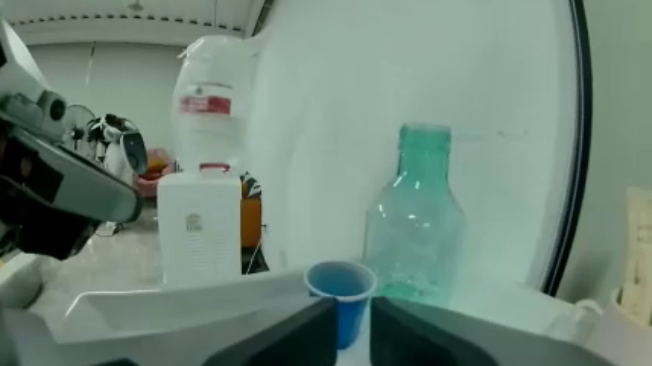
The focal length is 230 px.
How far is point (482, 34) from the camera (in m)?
0.300
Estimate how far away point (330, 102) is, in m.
0.754
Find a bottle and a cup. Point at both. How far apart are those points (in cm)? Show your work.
Bottle: pixel (414, 224), depth ≈ 25.2 cm
Cup: pixel (350, 283), depth ≈ 24.4 cm
Offset across the image ≈ 9.7 cm
Depth offset = 25.2 - 24.4 = 0.8 cm
Straight-line distance = sqrt(offset across the image^2 + depth offset^2) = sqrt(9.7^2 + 0.8^2) = 9.7 cm
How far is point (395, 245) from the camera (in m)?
0.262
